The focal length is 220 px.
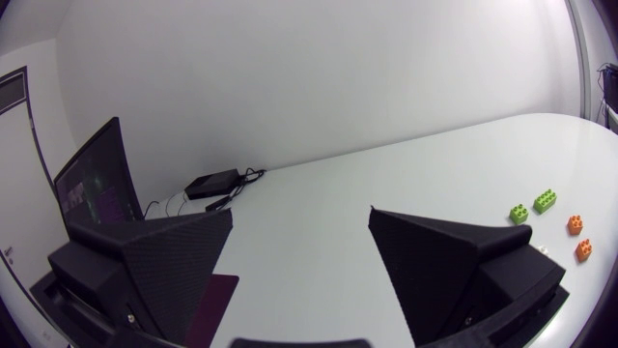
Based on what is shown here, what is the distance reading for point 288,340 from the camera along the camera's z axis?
0.24m

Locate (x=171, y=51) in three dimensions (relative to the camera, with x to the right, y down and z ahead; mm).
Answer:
(-548, -453, 751)

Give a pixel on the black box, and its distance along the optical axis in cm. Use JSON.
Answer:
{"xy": [213, 182], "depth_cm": 82.7}

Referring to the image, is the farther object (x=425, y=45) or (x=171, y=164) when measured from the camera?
(x=171, y=164)

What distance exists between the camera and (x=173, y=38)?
722 mm

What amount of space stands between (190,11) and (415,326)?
1.01 metres

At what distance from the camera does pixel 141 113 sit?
916mm

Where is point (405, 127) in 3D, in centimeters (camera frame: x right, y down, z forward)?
(38.3, -10.8, 72.0)

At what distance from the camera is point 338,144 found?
2.625 ft

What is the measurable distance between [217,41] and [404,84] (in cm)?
69.3

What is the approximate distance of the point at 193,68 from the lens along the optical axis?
0.77 metres

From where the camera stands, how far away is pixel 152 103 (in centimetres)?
87.8

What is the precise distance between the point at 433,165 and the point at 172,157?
111.0 centimetres

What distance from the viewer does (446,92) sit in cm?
63.0

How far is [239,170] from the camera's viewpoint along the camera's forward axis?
93.5 centimetres

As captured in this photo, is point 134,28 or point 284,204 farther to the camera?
point 134,28

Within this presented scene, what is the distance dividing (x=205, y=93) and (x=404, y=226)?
2.924 ft

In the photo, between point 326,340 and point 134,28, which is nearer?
point 326,340
